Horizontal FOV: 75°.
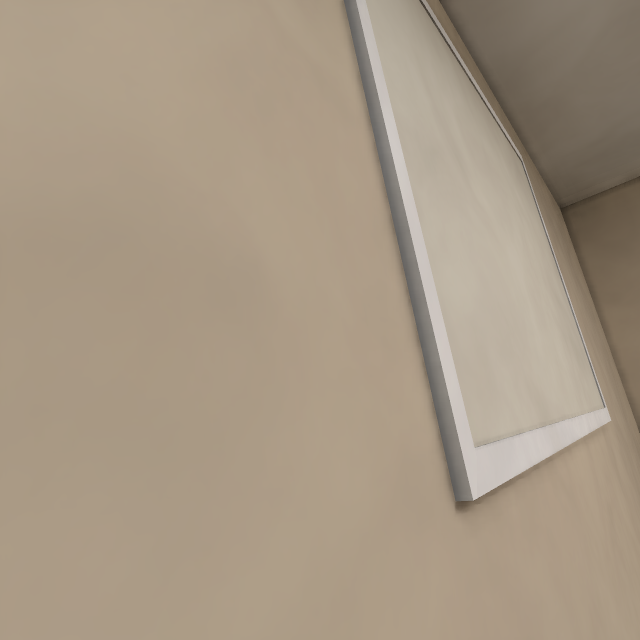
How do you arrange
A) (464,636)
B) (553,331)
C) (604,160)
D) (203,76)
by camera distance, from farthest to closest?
(604,160), (553,331), (464,636), (203,76)

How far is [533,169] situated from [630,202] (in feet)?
3.487

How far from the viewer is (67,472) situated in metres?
0.182

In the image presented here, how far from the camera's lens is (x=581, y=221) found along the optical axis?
3105mm

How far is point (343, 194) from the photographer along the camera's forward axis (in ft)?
1.525

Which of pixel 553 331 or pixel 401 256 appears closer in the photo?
pixel 401 256

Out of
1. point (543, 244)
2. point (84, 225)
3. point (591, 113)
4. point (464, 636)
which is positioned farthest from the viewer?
point (591, 113)

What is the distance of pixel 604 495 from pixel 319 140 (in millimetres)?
1237

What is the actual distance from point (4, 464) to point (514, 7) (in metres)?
2.050

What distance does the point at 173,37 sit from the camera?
1.055 ft

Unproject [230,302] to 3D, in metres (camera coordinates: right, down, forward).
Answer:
(-0.062, -0.012, 0.286)

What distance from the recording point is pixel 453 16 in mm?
1557

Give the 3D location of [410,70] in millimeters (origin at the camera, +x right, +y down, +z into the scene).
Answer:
(176, -486, 805)

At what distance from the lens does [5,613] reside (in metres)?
0.154

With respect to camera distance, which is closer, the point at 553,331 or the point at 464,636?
the point at 464,636

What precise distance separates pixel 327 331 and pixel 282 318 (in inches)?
2.19

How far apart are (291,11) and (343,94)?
0.110 metres

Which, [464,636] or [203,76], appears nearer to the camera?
[203,76]

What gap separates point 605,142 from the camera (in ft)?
8.094

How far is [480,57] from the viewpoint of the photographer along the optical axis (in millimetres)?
1753

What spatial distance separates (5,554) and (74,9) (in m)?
0.302

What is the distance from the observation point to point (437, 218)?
658 millimetres

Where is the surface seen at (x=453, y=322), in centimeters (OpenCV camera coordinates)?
(18.5, 0.3, 57.3)
